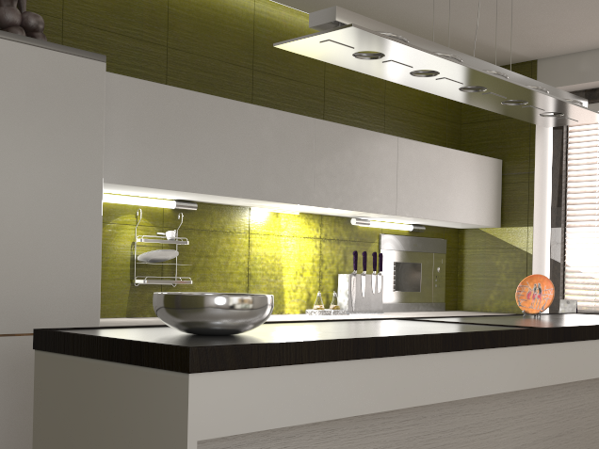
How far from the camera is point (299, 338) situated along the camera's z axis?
209 centimetres

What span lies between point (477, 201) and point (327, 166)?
1345 millimetres

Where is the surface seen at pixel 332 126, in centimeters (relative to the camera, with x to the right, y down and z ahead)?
(17, -49, 421)

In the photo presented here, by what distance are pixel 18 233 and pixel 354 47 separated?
4.27 feet

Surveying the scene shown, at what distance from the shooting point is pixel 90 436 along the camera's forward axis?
77.4 inches

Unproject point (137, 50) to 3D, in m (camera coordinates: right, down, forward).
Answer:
(-0.72, -0.77, 3.82)

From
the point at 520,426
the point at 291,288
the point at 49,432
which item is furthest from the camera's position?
the point at 291,288

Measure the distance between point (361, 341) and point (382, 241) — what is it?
290 centimetres

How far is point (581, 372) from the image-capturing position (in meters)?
2.91

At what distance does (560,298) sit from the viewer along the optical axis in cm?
514

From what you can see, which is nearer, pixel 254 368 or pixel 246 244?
pixel 254 368

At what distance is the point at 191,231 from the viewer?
13.1ft

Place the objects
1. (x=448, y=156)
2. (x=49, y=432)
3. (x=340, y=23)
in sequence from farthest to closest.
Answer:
(x=448, y=156) → (x=340, y=23) → (x=49, y=432)

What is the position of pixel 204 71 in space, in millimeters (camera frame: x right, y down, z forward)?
(-450, -731, 4075)

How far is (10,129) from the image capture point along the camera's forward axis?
2.89 metres

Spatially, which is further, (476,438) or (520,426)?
(520,426)

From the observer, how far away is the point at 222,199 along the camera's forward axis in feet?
12.6

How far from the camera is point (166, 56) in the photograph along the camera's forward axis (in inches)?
154

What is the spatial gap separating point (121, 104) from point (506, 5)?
6.65ft

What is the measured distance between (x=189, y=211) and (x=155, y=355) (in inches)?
87.8

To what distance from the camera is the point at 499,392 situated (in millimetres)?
2533

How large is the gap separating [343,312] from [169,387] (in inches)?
109

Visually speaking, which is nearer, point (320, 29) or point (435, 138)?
point (320, 29)
